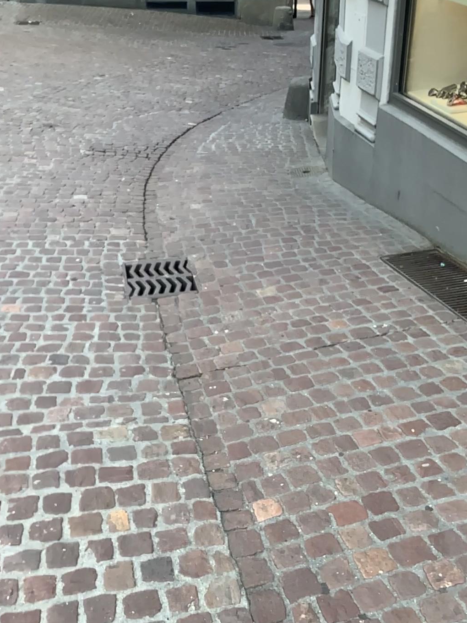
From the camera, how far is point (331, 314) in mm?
3511

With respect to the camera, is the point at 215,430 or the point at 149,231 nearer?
the point at 215,430

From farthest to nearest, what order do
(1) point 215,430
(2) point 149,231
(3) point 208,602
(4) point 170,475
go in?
(2) point 149,231 → (1) point 215,430 → (4) point 170,475 → (3) point 208,602

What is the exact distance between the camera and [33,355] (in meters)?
3.17

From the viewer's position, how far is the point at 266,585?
2.00 metres

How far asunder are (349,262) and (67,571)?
256 centimetres

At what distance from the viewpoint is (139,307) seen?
3686 millimetres

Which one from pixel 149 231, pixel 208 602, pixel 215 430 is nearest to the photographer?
pixel 208 602

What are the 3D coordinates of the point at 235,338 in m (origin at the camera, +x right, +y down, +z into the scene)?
(0.01, 0.12, 3.35)

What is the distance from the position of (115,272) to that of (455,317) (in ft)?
5.94

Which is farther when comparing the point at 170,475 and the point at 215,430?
the point at 215,430

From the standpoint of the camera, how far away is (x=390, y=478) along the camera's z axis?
7.76 feet

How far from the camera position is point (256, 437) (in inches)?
104

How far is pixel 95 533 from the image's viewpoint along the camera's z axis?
7.10ft

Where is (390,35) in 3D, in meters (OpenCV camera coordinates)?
(0.93, -1.64, 4.43)

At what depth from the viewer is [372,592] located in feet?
6.41

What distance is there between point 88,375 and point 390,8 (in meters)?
2.88

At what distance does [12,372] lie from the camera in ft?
9.94

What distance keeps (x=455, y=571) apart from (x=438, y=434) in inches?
25.5

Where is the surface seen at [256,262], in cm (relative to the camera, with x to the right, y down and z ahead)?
(13, -28, 418)

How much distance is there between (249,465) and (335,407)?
0.47 meters

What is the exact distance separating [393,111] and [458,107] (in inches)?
16.3
